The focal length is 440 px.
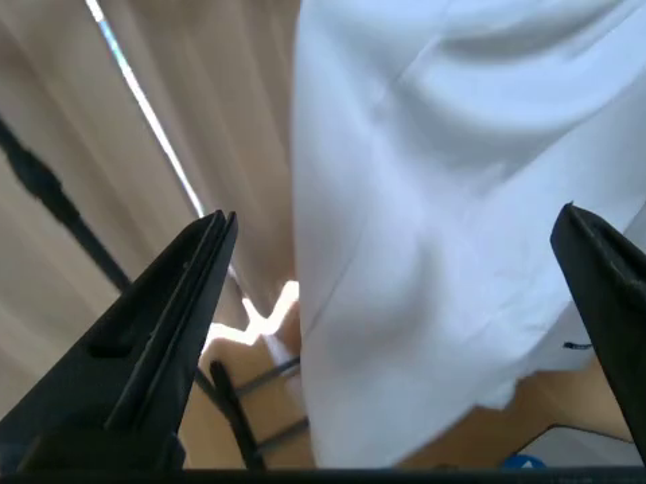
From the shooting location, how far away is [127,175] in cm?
85.0

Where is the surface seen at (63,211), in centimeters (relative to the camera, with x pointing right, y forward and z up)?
(-29.3, 52.2, 3.5)

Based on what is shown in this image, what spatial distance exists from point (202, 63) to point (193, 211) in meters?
0.294

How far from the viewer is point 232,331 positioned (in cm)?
121.2

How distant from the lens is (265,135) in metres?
0.898

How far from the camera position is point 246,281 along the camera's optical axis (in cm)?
113.1

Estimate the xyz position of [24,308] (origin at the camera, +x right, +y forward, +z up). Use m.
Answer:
(-0.597, 0.930, -0.134)

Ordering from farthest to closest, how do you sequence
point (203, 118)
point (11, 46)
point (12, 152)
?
point (203, 118)
point (11, 46)
point (12, 152)

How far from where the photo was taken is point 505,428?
0.956 metres

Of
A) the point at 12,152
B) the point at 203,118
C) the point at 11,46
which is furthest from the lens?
the point at 203,118

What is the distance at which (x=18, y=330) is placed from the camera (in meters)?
0.965

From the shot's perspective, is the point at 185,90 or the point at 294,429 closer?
the point at 185,90

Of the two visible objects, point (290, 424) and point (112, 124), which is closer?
point (112, 124)

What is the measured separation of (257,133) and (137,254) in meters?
0.373

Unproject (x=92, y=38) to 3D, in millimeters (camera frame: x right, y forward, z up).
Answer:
(-337, 671, 300)

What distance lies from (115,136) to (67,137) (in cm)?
7.2

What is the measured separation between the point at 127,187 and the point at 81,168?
0.277ft

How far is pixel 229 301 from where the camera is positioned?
1.147 metres

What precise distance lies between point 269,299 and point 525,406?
0.703 meters

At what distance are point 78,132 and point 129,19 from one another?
21.9 centimetres

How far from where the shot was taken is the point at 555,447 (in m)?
0.728

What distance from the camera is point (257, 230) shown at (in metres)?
1.060
